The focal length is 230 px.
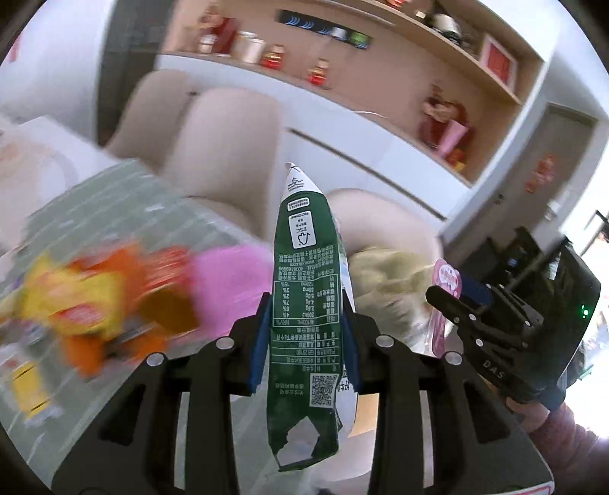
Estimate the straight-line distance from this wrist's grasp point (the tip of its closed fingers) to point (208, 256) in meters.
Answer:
0.13

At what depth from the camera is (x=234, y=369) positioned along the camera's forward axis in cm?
6.8

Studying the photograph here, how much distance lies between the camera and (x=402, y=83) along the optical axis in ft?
2.79

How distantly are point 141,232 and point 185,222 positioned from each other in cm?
7.9

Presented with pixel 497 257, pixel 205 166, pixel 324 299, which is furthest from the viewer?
pixel 497 257

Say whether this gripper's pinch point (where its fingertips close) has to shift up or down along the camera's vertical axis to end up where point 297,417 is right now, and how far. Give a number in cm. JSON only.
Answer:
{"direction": "down", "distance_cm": 4.2}

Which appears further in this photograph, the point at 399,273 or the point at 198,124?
the point at 198,124

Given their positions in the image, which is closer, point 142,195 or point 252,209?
point 142,195

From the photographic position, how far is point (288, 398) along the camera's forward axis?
0.287 feet

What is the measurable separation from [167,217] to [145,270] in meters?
0.17

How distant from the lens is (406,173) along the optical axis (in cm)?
85.7

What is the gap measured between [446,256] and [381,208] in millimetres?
2638

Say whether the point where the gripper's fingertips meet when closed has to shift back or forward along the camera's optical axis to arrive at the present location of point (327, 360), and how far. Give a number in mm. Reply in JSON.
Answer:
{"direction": "back", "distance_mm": 39}

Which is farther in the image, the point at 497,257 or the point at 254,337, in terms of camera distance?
the point at 497,257

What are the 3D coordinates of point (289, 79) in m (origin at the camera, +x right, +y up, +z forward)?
(-0.051, 0.660, 0.776)

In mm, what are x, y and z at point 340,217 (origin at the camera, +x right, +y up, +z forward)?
(69, 47, 414)

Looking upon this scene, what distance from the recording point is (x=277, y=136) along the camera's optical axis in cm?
78.8

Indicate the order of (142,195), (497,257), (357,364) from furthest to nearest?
(497,257), (142,195), (357,364)

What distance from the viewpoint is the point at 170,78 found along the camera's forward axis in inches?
27.44

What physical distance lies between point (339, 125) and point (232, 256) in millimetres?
796

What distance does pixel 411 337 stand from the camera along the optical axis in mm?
296

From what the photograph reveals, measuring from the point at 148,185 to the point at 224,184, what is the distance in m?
0.52

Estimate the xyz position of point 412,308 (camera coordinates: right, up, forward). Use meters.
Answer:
(0.157, -0.093, 0.299)

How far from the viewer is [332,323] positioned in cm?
9.8

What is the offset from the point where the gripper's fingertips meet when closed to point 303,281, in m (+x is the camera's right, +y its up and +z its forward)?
(0.001, 0.017, -0.022)

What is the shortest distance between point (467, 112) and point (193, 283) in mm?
1300

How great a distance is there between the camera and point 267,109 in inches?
29.30
